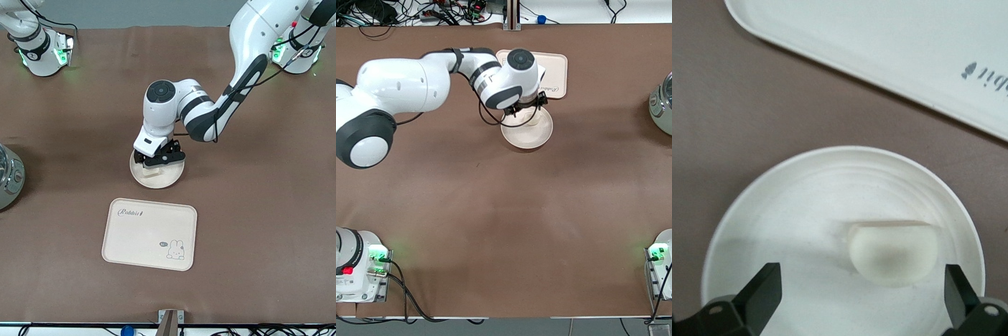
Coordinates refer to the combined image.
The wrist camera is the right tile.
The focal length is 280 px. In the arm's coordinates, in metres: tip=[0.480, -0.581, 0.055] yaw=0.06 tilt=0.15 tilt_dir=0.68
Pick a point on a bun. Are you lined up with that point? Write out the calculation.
Bun: pixel (892, 251)
Spot straight below the gripper: (860, 267)
Gap right in the image ≈ 0.022 m
Gap up in the image ≈ 0.010 m
Image right, in the arm's axes = (cos(yaw), sin(yaw)) = (cos(0.06), sin(0.06)) = (0.998, 0.060)
Image up, in the arm's axes = (-sin(yaw), cos(yaw)) = (-0.060, 0.998)
Move = gap right · image right + gap up · image up = 0.022 · (0.998, 0.060) + 0.010 · (-0.060, 0.998) = (0.021, 0.011) m
New position = tip + move = (0.480, -0.581) + (0.021, 0.011) = (0.501, -0.570) m
Distance to move = √(0.021² + 0.011²) = 0.024 m
Lined up (within 0.02 m)? 0.024 ≥ 0.02, so no
